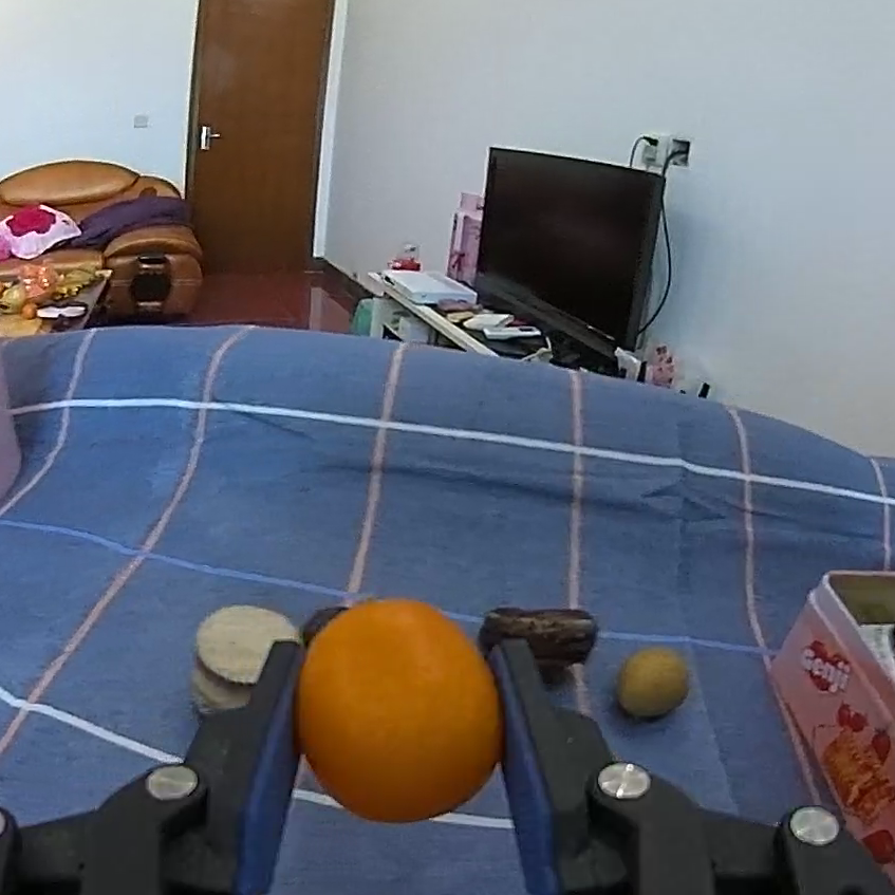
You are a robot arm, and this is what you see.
### If I'm looking through this camera, how far away is the blue checked cloth seen at (49, 668)?
A. 19.4cm B. 9.3cm
A

### Before I do anything, I need to know how wide the orange seen at (402, 721) is.
A. 0.9cm B. 1.7cm C. 3.3cm
C

### Taking depth into account, what's the distance between the small tan round fruit seen at (654, 682) and the orange seen at (402, 721)?
A. 7.6cm B. 14.2cm C. 4.0cm
B

### Depth check: which is nearer the camera, the orange seen at (402, 721) or the small tan round fruit seen at (654, 682)?
A. the small tan round fruit B. the orange
B

